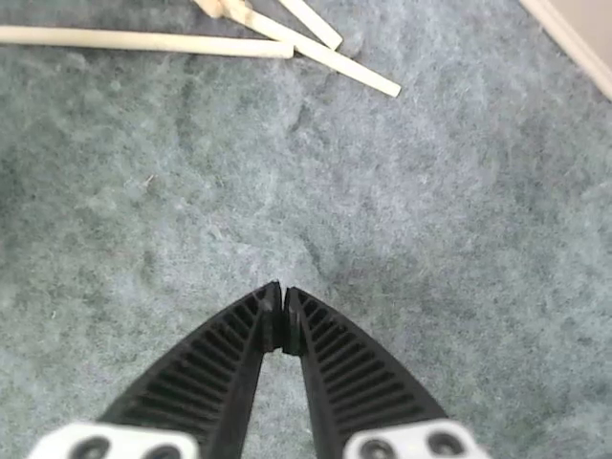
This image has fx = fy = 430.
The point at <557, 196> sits 173 mm from the camera.
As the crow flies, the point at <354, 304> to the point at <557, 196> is 92 mm.
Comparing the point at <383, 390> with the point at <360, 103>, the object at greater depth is the point at <360, 103>.
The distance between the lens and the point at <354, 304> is 164 mm.
